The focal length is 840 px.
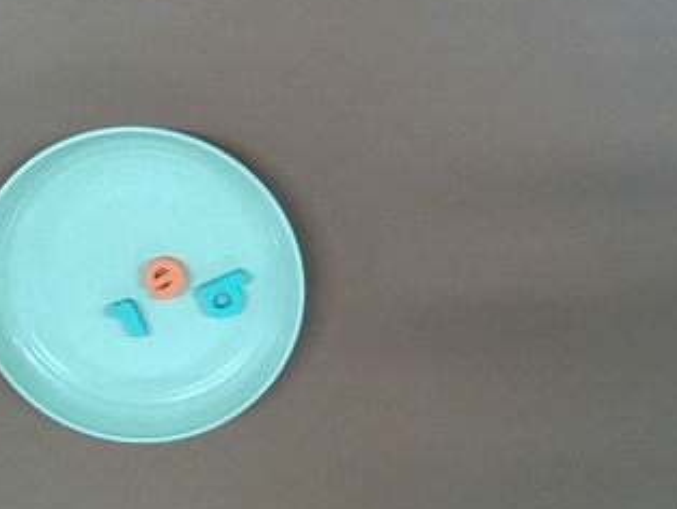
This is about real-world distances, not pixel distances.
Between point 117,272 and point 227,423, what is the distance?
4.96 inches

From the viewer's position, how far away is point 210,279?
515mm

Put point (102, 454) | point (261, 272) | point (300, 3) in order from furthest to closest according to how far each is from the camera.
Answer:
point (102, 454) > point (261, 272) > point (300, 3)

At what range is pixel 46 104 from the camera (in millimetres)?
482

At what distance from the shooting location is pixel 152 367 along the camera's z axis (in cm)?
52.9

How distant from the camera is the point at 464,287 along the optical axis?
0.539 m

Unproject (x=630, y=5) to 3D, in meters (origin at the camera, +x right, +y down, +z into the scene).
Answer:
(0.170, -0.146, 0.498)

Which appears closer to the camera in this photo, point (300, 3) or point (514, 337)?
point (300, 3)

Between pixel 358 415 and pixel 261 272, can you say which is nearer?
pixel 261 272

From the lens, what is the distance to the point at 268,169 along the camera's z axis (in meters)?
0.505

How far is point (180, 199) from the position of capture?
19.65 inches

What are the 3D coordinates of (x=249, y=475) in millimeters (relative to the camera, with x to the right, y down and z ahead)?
(-61, 150, 563)

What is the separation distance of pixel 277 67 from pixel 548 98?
16.4 cm

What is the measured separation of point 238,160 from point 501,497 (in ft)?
0.966

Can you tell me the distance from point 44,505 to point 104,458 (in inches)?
2.22

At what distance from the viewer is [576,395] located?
56.7 centimetres

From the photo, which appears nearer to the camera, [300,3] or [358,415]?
[300,3]

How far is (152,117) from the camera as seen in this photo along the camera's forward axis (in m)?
0.490

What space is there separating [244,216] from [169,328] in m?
0.088

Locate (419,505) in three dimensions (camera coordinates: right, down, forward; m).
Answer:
(0.055, 0.173, 0.581)

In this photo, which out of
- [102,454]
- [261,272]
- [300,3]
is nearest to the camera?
[300,3]

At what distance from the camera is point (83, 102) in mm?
484

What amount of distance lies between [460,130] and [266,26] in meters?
0.132
